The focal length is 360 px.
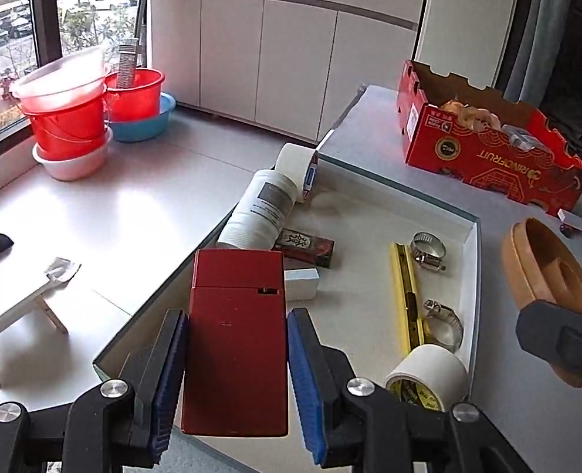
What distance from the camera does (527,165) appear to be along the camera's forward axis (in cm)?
40.4

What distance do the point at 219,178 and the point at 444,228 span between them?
1.04m

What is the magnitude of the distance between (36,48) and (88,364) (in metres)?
1.23

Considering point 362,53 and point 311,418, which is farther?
point 362,53

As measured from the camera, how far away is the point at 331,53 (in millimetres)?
1174

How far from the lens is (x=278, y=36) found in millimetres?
1203

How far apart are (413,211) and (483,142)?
16.4 cm

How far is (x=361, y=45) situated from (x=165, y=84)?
96.0cm

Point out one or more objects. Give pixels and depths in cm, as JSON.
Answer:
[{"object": "flat red box", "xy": [236, 345], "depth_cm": 11.3}, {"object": "yellow utility knife", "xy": [406, 293], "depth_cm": 27.2}, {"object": "white tape roll", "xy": [304, 169], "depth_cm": 31.1}, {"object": "shallow white tray", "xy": [474, 275], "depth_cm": 27.9}, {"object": "white bottle", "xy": [266, 210], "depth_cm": 25.7}]

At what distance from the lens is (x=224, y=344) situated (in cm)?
11.2

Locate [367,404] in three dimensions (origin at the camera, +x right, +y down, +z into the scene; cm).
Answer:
(1.9, 3.8, 7.5)

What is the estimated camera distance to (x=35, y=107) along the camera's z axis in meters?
0.90

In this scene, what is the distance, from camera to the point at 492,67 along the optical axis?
2.872 feet

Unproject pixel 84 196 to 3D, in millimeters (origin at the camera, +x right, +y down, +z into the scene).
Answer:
(-710, -137, 1098)

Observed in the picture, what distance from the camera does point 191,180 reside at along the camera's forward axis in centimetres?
124.9

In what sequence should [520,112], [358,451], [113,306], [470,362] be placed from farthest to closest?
1. [113,306]
2. [520,112]
3. [470,362]
4. [358,451]

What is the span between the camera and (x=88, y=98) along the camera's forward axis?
3.304ft

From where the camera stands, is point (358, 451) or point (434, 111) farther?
point (434, 111)
